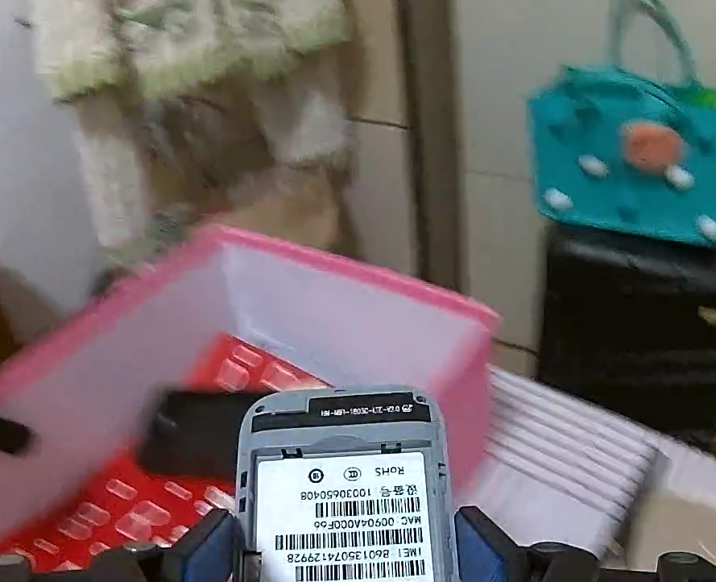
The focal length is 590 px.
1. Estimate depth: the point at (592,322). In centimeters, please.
86.2 centimeters.
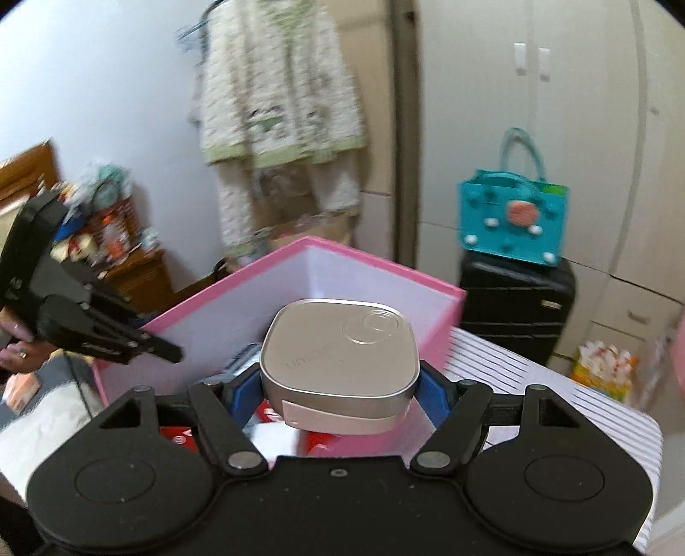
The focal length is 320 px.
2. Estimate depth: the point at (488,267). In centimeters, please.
79.6 centimeters.
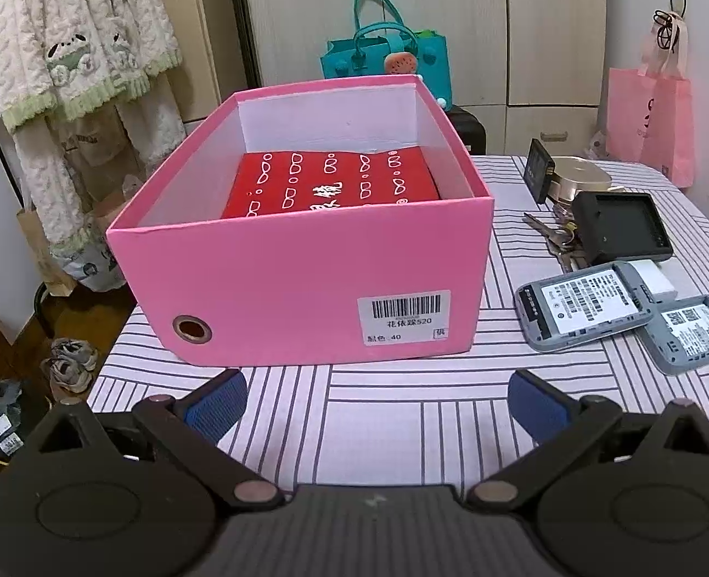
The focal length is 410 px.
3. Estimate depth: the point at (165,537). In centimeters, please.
4.6 centimeters.
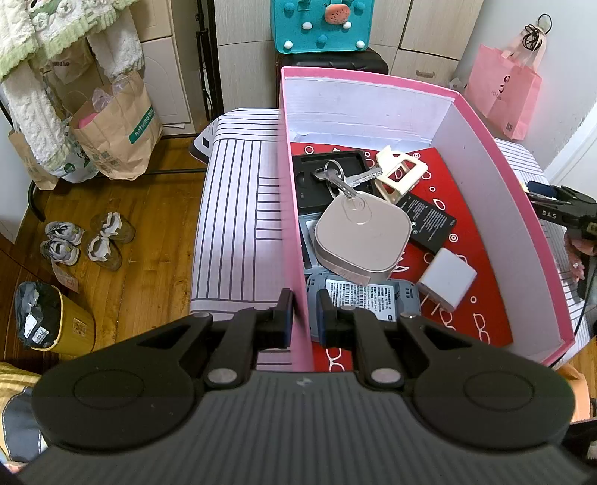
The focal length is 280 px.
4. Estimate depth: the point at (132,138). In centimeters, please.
80.7 centimeters.
